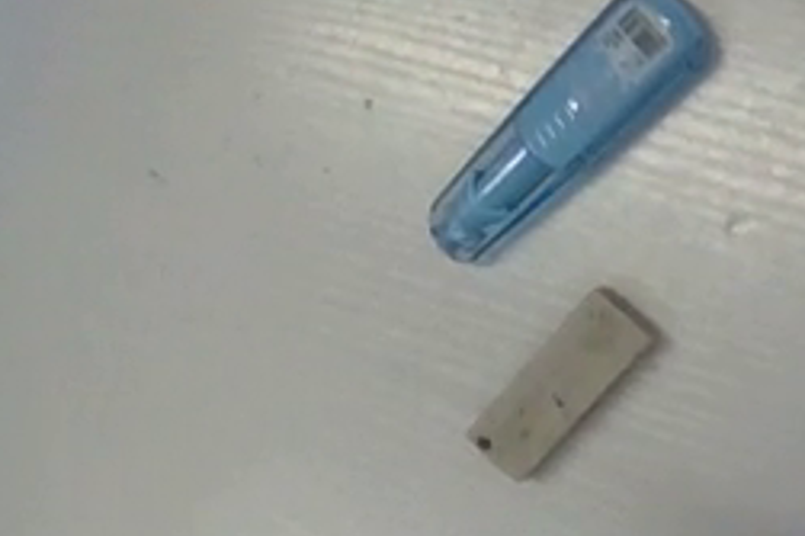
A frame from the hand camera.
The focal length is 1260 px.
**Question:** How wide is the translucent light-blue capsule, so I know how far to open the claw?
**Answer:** 0.026 meters.

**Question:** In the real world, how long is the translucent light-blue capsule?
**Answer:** 0.086 meters.

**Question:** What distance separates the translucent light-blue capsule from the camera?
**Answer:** 0.318 meters.

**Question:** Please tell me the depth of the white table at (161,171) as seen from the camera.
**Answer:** 0.401 meters.

